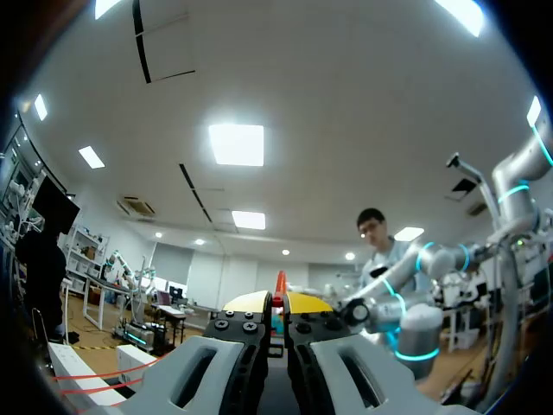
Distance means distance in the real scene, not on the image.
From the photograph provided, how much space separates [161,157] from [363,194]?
300.5 centimetres

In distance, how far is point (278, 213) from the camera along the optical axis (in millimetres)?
3245

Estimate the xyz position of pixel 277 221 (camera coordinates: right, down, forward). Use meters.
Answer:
(-0.054, 0.148, 3.473)

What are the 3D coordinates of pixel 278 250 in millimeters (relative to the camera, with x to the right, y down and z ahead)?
(-51, 936, 4666)

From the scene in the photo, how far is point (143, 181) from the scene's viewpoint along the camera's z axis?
8.248 feet

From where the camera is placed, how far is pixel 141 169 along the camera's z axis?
2.266 meters

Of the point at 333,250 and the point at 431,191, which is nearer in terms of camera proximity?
the point at 431,191

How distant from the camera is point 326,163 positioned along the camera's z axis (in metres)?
2.126

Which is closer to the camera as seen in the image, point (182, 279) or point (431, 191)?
point (431, 191)

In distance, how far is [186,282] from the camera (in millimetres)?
4906

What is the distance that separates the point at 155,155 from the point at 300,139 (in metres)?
1.950

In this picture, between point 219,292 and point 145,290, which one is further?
point 219,292

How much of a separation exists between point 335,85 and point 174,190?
2840mm

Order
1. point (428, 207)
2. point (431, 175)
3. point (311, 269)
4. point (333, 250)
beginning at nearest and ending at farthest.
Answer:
point (431, 175) → point (428, 207) → point (333, 250) → point (311, 269)

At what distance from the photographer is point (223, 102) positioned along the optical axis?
57.35 inches

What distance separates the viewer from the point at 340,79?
1.188 m

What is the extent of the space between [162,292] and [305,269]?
4.056 m

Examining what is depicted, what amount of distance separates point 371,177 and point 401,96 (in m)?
1.245

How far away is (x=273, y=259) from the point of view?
5329 millimetres

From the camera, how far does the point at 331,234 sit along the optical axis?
386.5cm

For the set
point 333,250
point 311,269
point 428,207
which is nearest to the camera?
point 428,207

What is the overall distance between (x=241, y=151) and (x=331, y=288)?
1912mm

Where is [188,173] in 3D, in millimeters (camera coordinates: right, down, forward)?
(-1329, -589, 2373)
